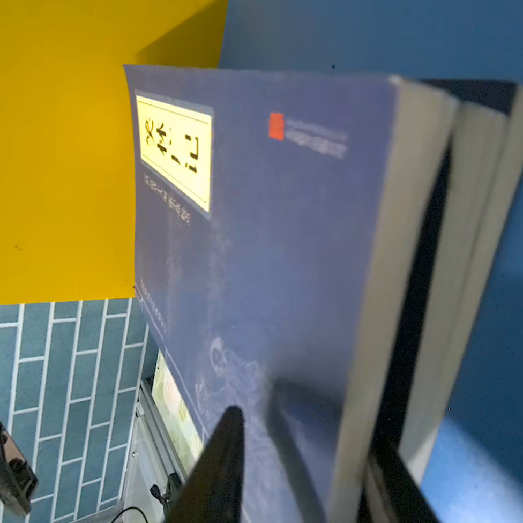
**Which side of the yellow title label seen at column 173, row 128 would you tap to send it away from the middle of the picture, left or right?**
right

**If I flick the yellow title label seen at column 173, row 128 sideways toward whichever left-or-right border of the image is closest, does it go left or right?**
left

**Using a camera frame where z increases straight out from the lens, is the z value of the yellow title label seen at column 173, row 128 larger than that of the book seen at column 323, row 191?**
yes

